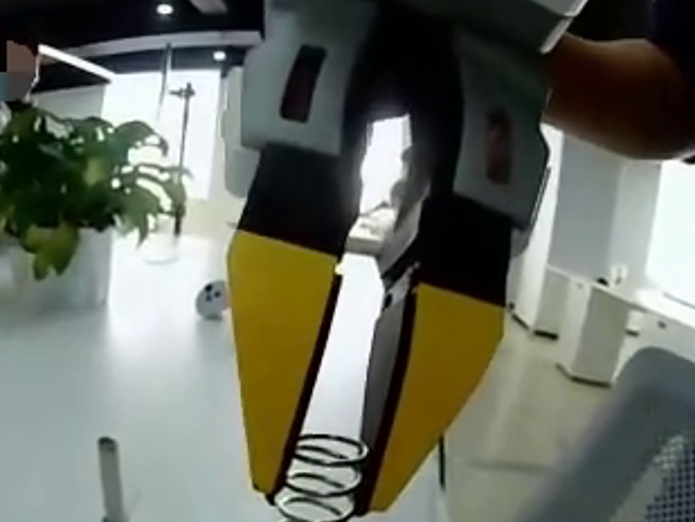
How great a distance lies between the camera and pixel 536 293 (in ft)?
15.53

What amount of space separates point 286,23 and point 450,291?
0.08 m

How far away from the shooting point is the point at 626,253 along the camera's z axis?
4447 millimetres

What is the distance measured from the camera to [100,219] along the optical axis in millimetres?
644

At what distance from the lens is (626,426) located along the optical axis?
0.649ft

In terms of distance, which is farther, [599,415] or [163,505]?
[163,505]

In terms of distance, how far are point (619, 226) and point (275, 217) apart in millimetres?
5308

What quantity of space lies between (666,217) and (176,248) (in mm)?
4871

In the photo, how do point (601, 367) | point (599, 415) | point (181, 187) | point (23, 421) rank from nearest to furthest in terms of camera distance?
point (599, 415) < point (23, 421) < point (181, 187) < point (601, 367)

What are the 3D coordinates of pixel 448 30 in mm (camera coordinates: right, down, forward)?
(29, -66, 122)

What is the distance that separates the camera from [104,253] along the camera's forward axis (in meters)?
0.67

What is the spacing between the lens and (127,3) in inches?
156.93

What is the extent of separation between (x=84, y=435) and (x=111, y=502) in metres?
0.12

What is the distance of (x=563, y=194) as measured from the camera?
468.4 centimetres

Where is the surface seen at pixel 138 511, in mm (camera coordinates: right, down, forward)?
(-123, 144, 232)

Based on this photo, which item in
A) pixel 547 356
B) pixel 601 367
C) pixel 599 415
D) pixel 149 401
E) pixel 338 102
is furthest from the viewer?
pixel 547 356

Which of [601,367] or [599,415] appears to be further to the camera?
[601,367]

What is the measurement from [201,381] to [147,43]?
532.8 cm

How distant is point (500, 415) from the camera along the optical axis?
8.706ft

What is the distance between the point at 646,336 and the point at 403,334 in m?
3.80

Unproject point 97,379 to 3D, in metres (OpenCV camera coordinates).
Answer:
(-0.244, 0.107, 0.410)

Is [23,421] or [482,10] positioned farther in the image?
[23,421]

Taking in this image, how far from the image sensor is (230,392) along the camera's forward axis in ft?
1.41
